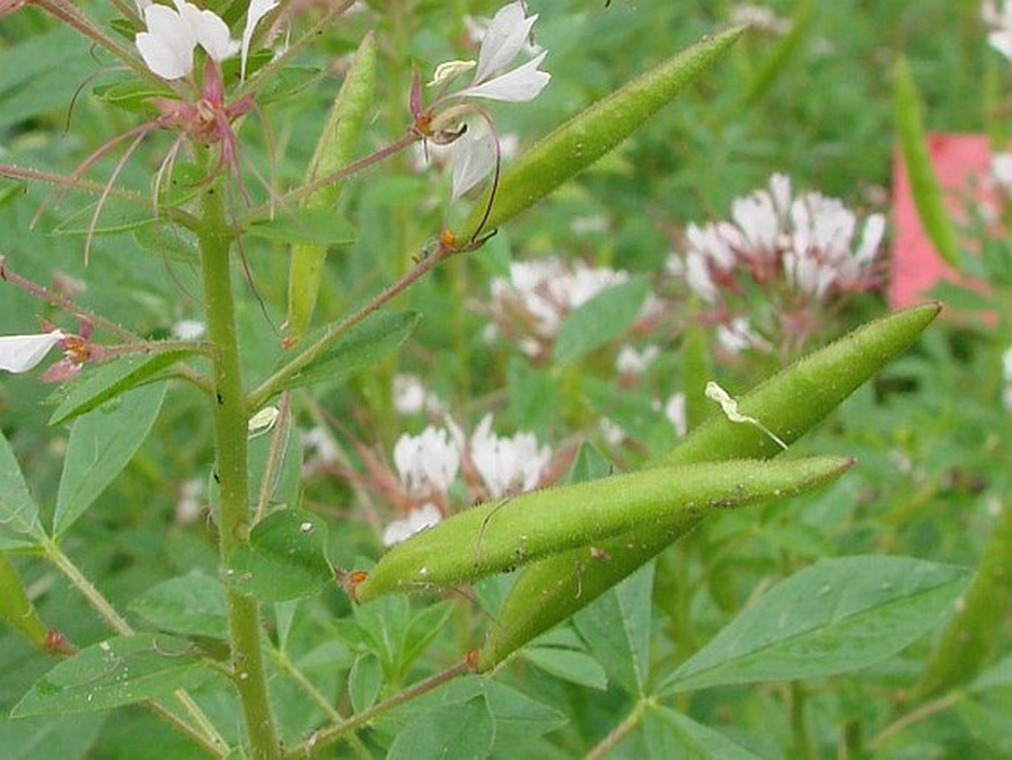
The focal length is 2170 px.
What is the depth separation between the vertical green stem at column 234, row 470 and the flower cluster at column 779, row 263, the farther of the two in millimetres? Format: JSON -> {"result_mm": 113}
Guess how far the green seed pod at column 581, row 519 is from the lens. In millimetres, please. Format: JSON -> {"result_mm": 208}
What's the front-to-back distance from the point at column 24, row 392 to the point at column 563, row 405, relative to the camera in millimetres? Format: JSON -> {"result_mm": 56}
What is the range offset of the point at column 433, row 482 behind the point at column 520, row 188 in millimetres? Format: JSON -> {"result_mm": 91}
